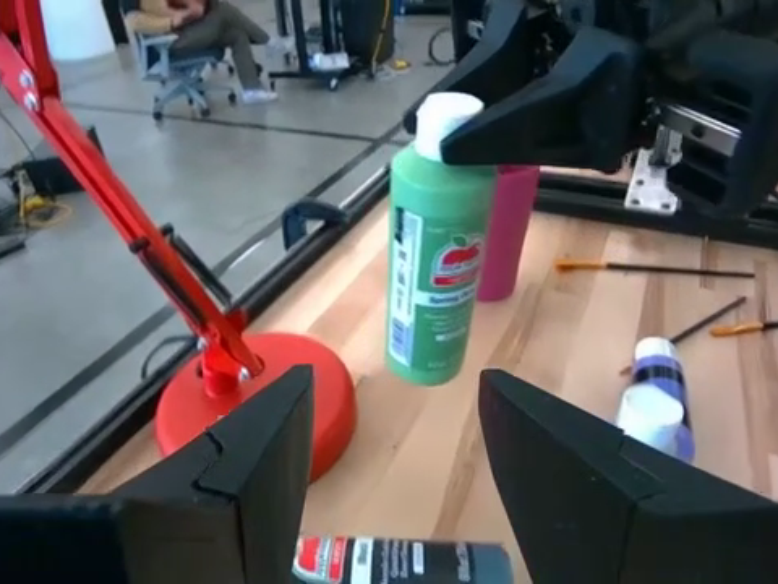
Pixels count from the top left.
Can you tell which is nearer the fingertips, the pink cup at x=512, y=227 or the green paint bottle at x=438, y=266? Format: JSON
Answer: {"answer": "green paint bottle"}
